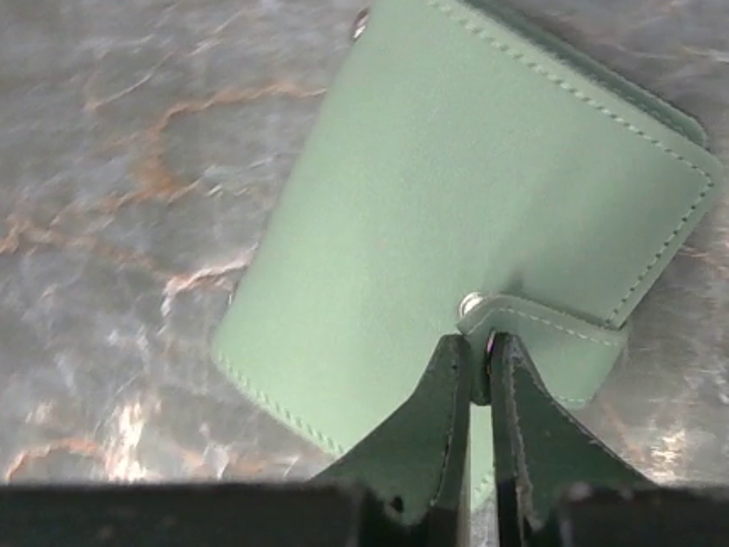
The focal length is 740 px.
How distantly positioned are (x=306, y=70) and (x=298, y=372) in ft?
0.229

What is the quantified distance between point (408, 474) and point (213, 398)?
0.136m

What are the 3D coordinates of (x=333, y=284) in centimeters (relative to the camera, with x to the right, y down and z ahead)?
(-0.6, 0.2, 16.9)

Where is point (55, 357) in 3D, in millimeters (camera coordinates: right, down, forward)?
(-85, 24, 224)

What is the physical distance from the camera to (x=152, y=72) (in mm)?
185

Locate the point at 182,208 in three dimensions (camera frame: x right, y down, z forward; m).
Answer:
(-0.044, -0.016, 0.193)

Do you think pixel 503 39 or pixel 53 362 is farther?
pixel 53 362

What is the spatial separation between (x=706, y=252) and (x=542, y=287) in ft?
0.119

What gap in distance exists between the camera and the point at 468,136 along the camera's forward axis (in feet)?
0.488

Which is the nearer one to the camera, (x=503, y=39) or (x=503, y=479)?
(x=503, y=479)

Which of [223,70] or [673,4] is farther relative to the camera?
[223,70]

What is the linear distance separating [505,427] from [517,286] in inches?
2.48

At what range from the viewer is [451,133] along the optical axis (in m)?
0.150

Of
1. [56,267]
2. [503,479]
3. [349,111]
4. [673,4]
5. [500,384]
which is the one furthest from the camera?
[56,267]

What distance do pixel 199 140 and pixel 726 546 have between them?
0.561 feet

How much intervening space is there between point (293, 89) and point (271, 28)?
0.046ft

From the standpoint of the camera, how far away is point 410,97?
0.499 ft

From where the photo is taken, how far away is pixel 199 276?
197 millimetres

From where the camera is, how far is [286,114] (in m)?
0.175

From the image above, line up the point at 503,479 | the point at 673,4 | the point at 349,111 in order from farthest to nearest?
the point at 349,111 > the point at 673,4 > the point at 503,479

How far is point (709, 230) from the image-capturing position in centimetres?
14.6

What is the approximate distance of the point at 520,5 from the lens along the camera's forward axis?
0.148 metres

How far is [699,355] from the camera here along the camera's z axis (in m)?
0.155
